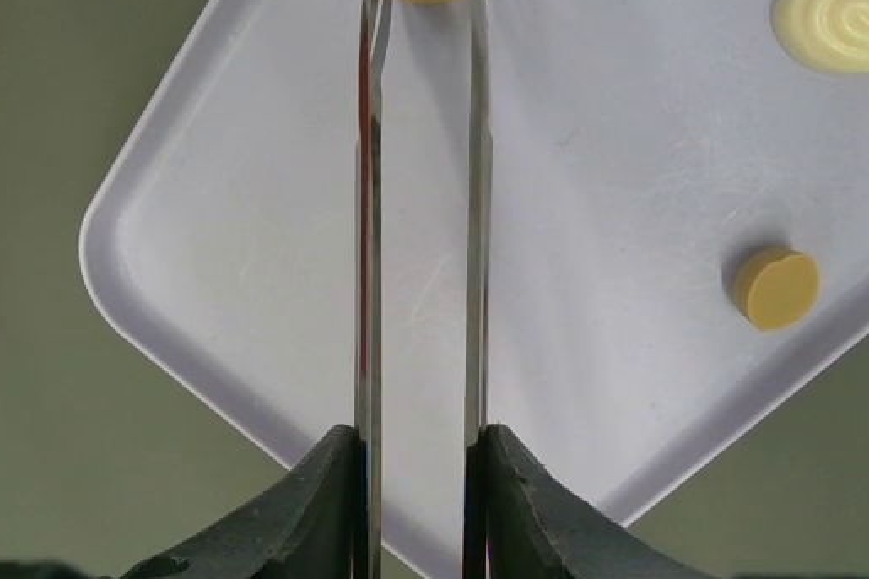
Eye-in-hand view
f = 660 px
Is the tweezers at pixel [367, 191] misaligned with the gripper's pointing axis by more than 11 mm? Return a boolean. true
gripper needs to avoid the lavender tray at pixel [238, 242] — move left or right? right
